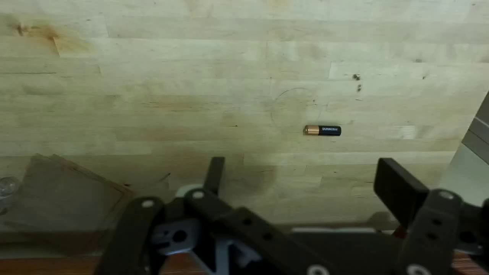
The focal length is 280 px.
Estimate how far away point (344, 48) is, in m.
0.339
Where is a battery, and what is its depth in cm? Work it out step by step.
Position in the image: (313, 130)
Opposite edges: (303, 130), (341, 130)
Size in pixels = 341 − 303 = 38 px
True size ≈ 5.2 cm
Depth = focal length × true size / size in pixels = 280 × 5.2 / 38 = 38.3 cm
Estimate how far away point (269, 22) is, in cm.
31.7
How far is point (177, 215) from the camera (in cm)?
11.1
